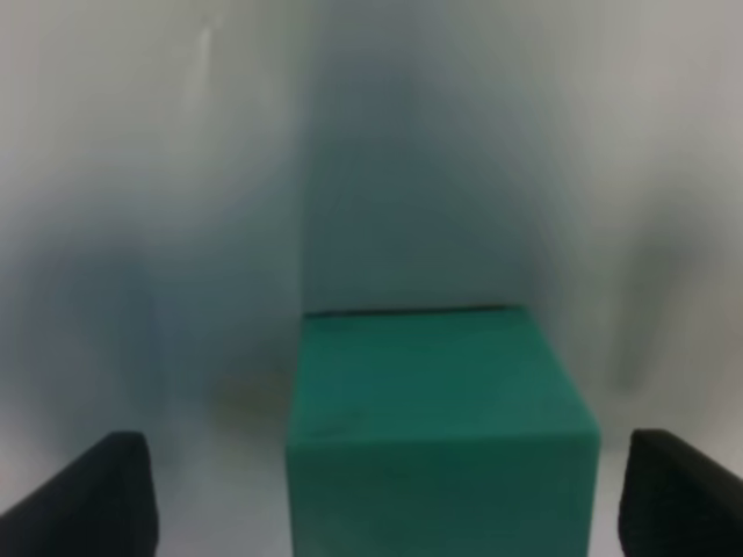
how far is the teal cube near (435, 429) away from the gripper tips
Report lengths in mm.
Close to 32mm.
